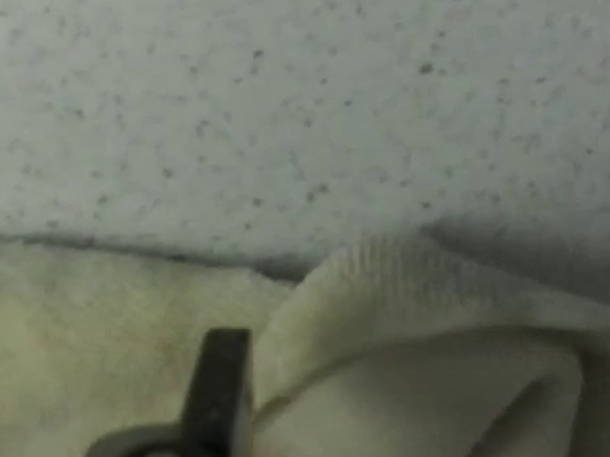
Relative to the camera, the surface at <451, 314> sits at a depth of 0.192 metres.
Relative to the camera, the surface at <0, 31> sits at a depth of 0.206 metres.
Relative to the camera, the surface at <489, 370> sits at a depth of 0.195 metres.
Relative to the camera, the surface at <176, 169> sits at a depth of 0.210 metres.
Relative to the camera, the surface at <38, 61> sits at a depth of 0.207 metres.
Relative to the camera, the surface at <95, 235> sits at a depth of 0.214 metres.
